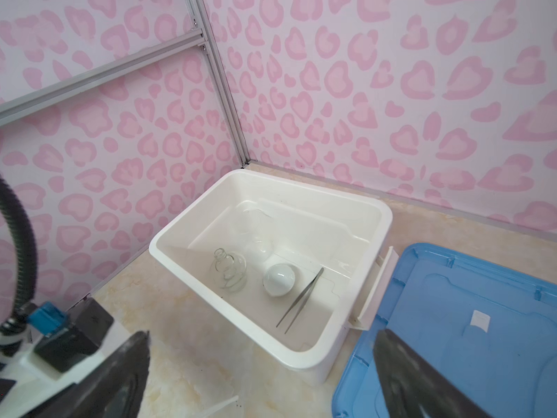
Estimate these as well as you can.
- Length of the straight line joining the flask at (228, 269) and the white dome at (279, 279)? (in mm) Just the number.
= 102
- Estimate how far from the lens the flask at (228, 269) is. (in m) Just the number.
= 0.460
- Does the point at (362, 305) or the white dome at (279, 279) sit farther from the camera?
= white dome at (279, 279)
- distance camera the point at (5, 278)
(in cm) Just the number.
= 49.0
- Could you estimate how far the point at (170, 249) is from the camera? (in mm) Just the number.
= 398
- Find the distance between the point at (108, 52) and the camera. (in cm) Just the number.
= 53.2
